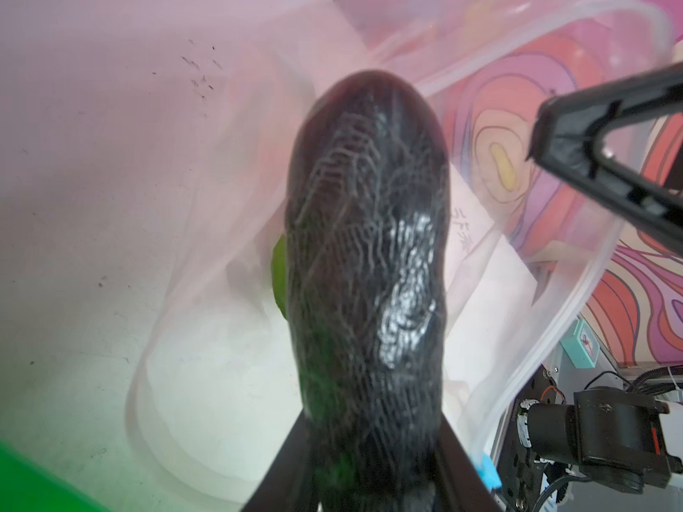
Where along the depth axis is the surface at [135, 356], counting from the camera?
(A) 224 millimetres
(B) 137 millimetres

A

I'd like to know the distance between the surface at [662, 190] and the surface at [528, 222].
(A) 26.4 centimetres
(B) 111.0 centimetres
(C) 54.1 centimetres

C

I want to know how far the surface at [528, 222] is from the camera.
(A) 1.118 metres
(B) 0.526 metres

B

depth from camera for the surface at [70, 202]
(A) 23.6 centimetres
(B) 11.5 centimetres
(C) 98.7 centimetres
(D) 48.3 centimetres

A

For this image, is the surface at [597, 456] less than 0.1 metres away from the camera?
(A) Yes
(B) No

B

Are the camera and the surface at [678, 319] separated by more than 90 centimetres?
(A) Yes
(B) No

B

